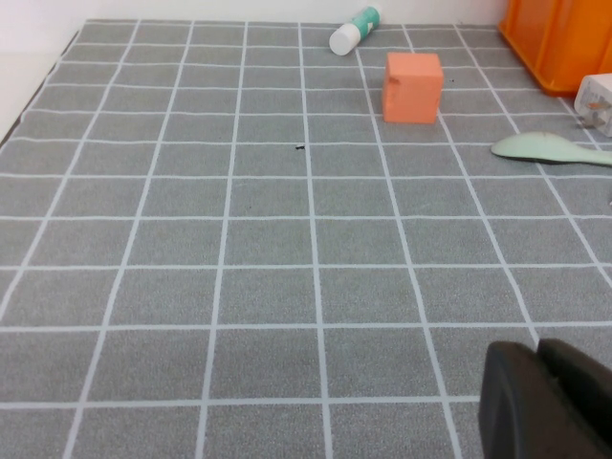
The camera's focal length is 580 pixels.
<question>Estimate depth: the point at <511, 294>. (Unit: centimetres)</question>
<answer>33.3 cm</answer>
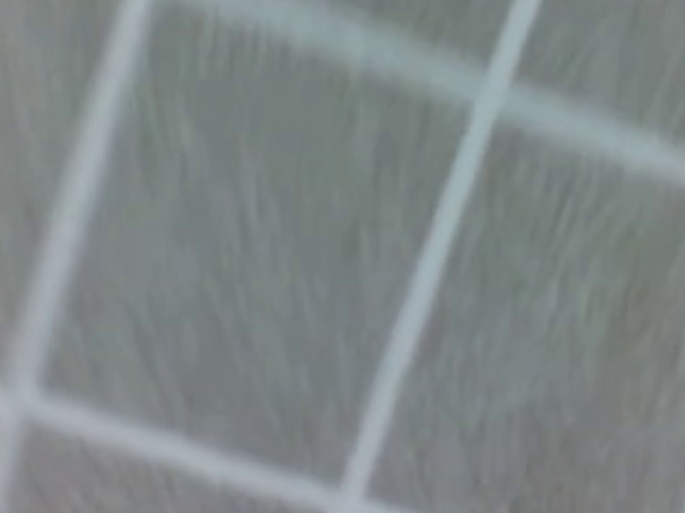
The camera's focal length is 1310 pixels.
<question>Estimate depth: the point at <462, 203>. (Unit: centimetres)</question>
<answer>17.4 cm</answer>
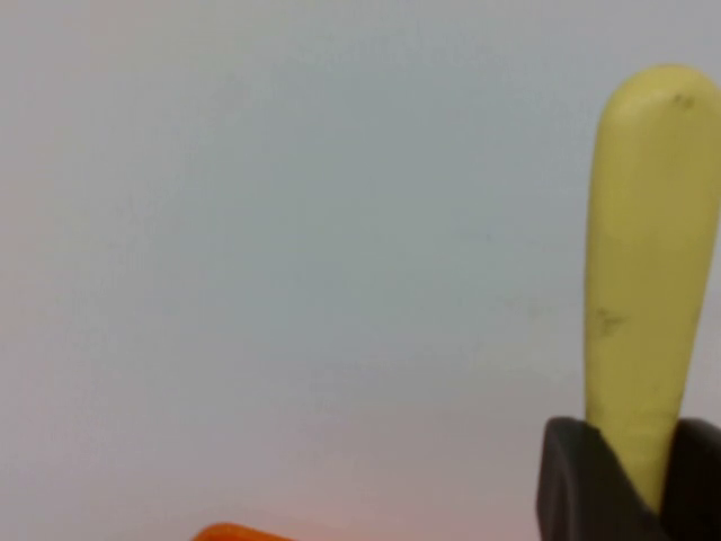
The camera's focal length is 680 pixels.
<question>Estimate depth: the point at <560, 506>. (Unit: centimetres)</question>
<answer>10.0 cm</answer>
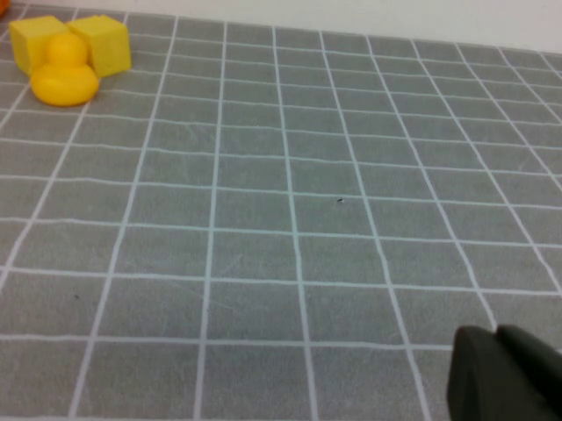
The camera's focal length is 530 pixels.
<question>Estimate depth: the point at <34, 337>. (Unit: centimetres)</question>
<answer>25.2 cm</answer>
